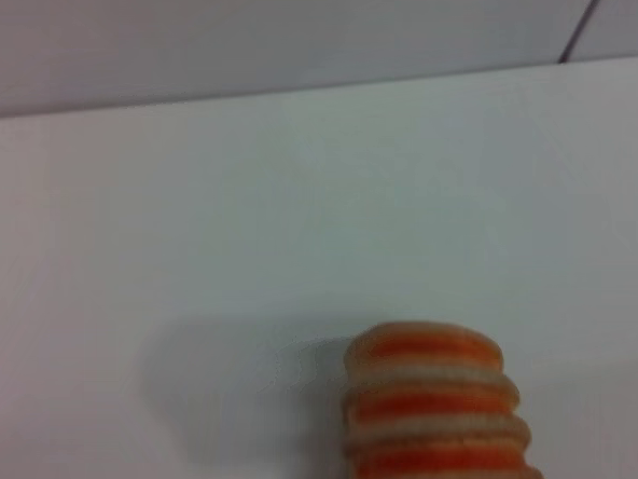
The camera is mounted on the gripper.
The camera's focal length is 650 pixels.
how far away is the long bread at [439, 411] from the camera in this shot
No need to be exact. The depth of the long bread at [439, 411] is 8 in.
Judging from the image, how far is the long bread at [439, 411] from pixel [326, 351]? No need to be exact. From the long bread at [439, 411] to pixel [326, 351] it is 3 in.
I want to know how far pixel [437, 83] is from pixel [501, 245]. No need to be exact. The 3D distance between pixel [437, 83] and pixel [501, 245] comes to 4 in.
